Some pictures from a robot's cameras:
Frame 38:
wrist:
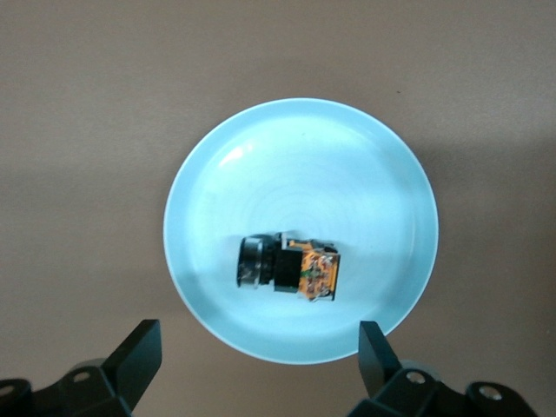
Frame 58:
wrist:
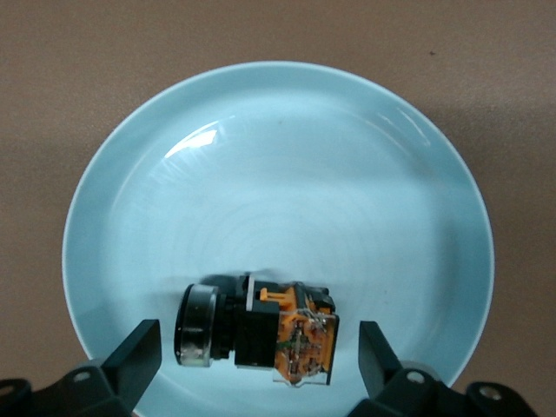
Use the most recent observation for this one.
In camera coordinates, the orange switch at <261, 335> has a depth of 13.8 cm.
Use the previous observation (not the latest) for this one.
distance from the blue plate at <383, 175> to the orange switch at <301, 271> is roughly 8.7 cm
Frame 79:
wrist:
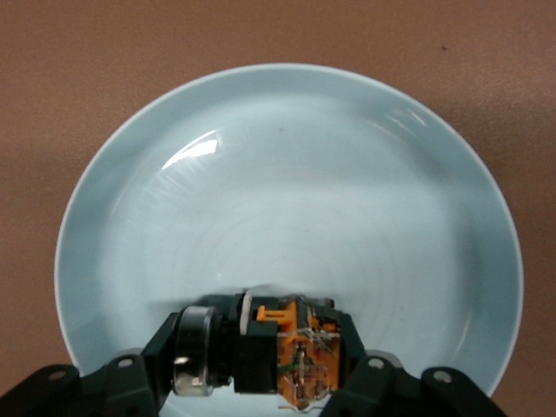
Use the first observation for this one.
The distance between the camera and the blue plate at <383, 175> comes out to 23.2 cm.
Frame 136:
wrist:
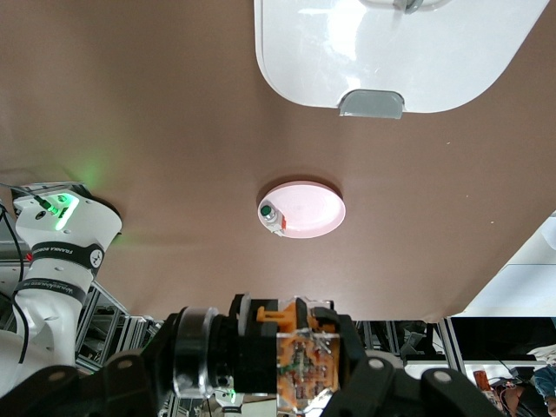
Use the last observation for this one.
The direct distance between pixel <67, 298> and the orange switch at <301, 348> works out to 62.7 cm.
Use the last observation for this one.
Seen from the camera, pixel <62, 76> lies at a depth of 48.5 cm.
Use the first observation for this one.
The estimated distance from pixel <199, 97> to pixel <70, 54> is 9.4 cm.
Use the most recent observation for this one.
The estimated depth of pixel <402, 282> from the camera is 98.2 cm.
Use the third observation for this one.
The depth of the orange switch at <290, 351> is 12.5 cm.
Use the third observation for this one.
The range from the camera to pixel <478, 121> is 13.7 cm.
